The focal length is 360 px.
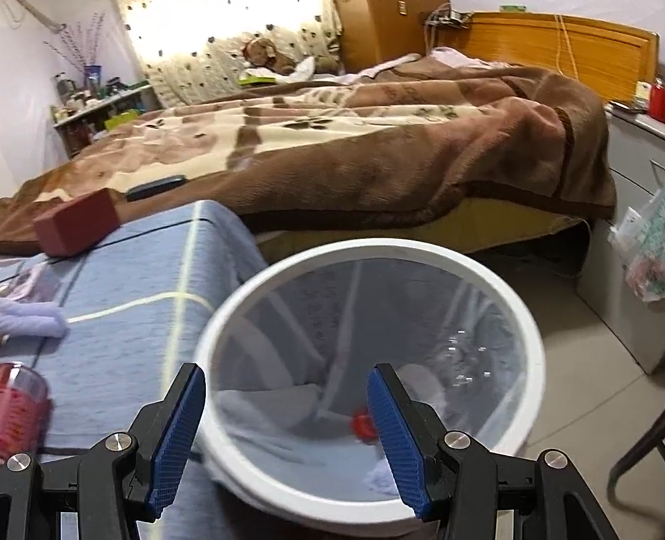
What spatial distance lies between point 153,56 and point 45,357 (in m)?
2.564

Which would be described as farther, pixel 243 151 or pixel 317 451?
pixel 243 151

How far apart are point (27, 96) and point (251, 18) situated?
1.633 metres

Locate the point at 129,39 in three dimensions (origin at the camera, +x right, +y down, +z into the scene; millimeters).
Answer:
(-1379, -1707, 1863)

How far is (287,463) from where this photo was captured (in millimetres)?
221

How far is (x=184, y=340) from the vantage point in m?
0.254

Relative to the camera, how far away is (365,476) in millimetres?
264

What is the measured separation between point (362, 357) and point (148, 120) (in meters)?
1.623

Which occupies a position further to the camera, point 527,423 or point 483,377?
point 483,377

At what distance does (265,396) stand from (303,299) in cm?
9.5

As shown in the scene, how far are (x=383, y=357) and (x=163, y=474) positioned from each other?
0.305 meters

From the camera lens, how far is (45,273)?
31.8cm

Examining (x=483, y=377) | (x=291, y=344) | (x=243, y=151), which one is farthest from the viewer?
(x=243, y=151)

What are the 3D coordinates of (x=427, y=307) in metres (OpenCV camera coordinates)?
(0.087, 0.034, 0.317)

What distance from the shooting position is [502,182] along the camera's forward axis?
2.242ft

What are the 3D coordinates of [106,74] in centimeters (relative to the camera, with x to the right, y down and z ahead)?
(-160.7, -149.3, 196.2)

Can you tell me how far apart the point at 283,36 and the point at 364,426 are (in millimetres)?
2646

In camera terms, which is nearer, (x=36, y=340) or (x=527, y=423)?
(x=527, y=423)

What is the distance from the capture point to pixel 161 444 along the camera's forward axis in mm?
68

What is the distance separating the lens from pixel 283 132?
859mm

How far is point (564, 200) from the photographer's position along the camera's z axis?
0.711 meters

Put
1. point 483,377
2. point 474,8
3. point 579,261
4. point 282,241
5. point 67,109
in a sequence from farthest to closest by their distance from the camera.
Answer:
1. point 67,109
2. point 474,8
3. point 579,261
4. point 282,241
5. point 483,377

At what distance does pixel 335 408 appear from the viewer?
0.358 meters
